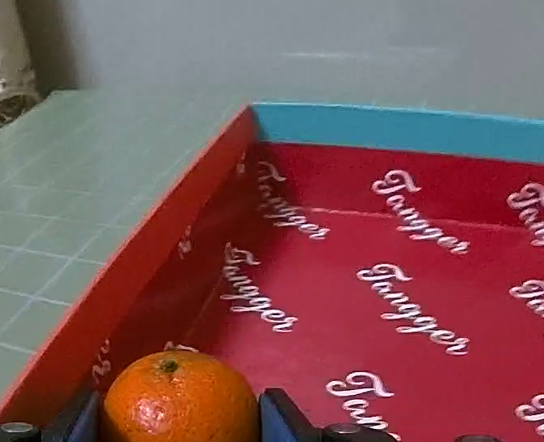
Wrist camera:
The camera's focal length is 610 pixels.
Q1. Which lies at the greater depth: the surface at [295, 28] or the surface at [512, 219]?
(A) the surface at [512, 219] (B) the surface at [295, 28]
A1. (B)

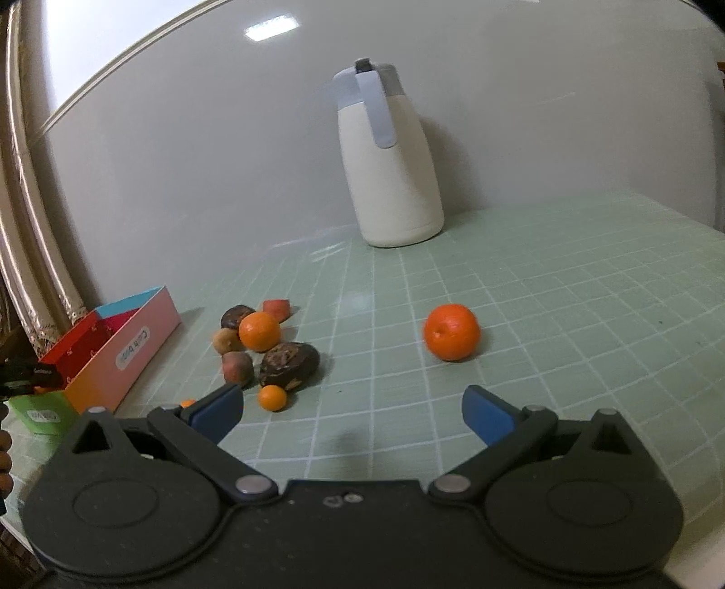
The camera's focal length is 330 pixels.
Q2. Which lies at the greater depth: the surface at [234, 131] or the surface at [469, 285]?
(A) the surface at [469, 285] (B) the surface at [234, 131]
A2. (B)

